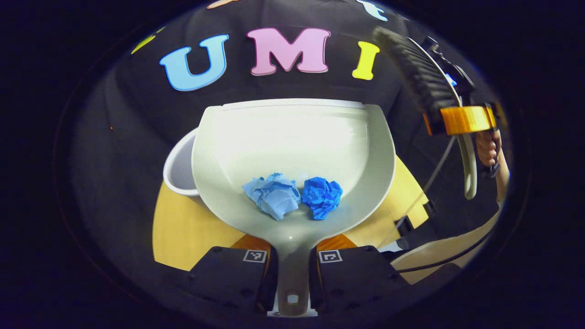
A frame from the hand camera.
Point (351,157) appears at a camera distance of fifteen centimetres.
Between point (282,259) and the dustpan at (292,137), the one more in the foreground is point (282,259).
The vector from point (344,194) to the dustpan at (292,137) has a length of eight centimetres.
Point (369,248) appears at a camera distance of seven centimetres.
